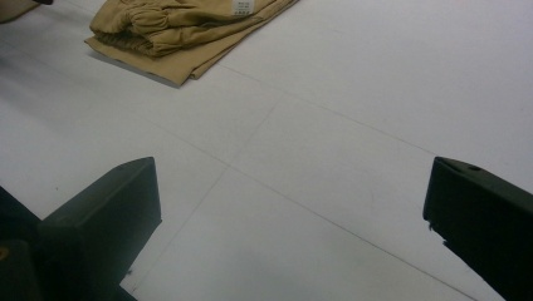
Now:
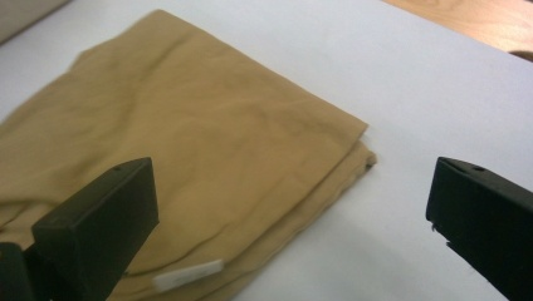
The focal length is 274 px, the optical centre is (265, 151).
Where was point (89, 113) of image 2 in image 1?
out of view
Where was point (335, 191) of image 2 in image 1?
out of view
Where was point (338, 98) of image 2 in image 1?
out of view
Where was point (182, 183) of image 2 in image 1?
out of view
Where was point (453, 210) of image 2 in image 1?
on the gripper
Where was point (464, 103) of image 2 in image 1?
out of view
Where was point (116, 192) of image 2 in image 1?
on the gripper
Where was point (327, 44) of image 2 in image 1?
out of view
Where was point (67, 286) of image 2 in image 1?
on the gripper
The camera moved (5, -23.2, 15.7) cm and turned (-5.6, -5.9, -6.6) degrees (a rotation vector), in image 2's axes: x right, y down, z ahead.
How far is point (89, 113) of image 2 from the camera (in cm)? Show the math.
Same point in image 1: out of view, so can't triangulate
Depth by eye ≈ 15.7 cm
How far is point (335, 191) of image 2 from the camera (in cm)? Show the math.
Same point in image 1: out of view, so can't triangulate
Depth by eye ≈ 14.3 cm
